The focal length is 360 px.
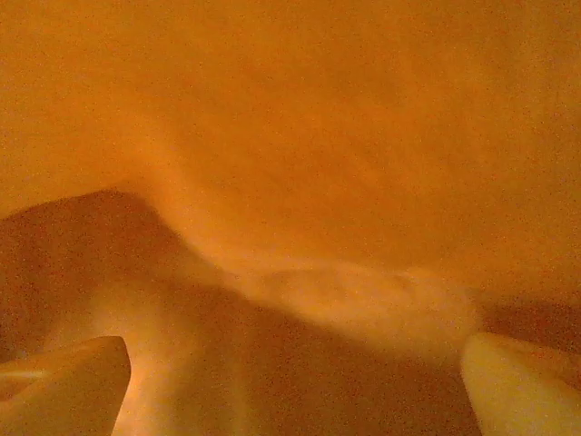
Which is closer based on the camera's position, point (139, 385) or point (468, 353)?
point (468, 353)

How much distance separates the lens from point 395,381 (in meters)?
0.115

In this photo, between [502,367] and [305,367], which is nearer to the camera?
[502,367]

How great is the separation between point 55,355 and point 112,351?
0.012 metres

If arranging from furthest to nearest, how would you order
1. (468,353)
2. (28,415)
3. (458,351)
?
(458,351)
(468,353)
(28,415)

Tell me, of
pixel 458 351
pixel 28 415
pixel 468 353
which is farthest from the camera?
pixel 458 351

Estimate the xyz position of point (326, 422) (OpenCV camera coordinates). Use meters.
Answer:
(0.011, 0.066, 0.113)

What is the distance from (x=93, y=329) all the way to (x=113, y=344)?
47 mm

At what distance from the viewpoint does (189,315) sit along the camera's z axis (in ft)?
0.427

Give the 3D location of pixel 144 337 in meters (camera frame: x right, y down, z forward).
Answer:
(-0.053, 0.043, 0.126)

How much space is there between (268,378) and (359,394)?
0.031m

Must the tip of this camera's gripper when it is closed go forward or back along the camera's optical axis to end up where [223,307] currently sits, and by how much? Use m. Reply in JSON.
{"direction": "forward", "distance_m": 0.039}

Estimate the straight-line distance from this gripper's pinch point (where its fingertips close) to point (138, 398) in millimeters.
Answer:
63

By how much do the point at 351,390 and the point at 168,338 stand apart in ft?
0.217

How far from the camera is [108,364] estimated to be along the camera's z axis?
8.6cm

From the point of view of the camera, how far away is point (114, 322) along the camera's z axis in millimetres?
128

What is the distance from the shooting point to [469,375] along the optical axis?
9.1 cm

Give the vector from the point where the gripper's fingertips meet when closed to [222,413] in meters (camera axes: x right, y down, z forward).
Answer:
(-0.023, 0.028, 0.020)

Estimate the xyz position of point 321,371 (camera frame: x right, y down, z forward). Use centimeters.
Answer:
(1.0, 5.2, 12.0)

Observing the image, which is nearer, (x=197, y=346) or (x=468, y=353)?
(x=468, y=353)

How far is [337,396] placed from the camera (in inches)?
4.56

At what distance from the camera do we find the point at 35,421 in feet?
0.206

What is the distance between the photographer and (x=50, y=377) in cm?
7.0

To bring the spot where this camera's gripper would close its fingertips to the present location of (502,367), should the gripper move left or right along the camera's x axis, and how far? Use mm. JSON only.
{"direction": "right", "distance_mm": 45}

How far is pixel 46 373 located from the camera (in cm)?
7.1

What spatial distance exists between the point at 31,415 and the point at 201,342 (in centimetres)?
6.6

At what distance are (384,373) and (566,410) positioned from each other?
61mm
